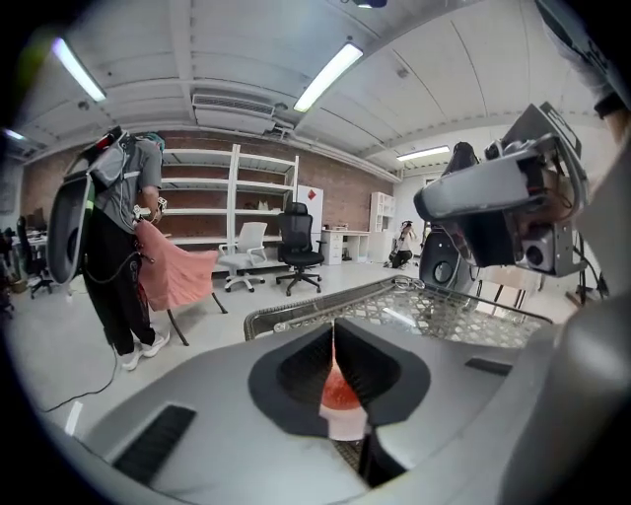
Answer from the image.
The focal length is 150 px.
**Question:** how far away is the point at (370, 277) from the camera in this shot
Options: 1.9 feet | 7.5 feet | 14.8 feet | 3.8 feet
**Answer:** 7.5 feet

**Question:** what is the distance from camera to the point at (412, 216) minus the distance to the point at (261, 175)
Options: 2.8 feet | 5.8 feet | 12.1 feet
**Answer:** 5.8 feet

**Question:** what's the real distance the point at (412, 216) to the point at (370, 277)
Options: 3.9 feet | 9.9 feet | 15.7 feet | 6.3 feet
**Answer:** 9.9 feet

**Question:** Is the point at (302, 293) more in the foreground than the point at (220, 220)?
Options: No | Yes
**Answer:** Yes

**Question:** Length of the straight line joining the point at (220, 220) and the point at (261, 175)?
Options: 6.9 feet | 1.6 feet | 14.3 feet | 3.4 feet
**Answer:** 3.4 feet

